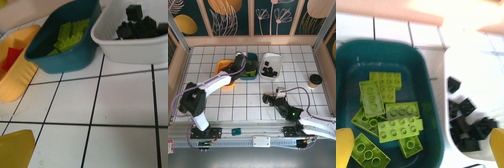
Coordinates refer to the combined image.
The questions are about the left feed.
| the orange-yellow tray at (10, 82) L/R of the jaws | left |
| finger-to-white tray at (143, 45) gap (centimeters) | 16 |
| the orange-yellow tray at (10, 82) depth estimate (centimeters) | 30 |
